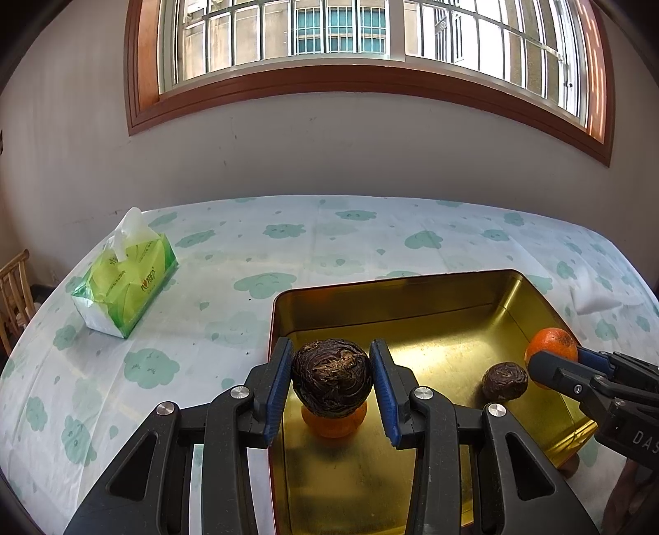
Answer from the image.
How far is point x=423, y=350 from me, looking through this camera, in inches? Around 7.9 inches.
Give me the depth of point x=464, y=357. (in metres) 0.191 metres.
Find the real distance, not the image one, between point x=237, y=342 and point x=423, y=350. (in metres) The distance is about 0.162 metres.
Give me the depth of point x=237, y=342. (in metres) It's roughly 0.210 metres from the lens.
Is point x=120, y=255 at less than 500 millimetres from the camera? yes
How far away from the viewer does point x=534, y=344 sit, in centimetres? Maybe 11.5 centimetres.
